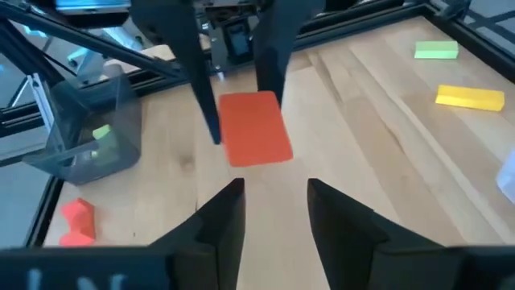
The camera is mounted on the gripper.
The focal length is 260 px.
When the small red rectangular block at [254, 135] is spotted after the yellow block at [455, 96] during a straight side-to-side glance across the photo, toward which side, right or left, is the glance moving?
Left.
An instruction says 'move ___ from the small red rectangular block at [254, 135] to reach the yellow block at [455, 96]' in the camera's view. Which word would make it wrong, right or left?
Left.
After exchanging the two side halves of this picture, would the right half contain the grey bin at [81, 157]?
Yes.
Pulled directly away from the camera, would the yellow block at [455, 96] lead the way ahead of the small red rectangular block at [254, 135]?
Yes.
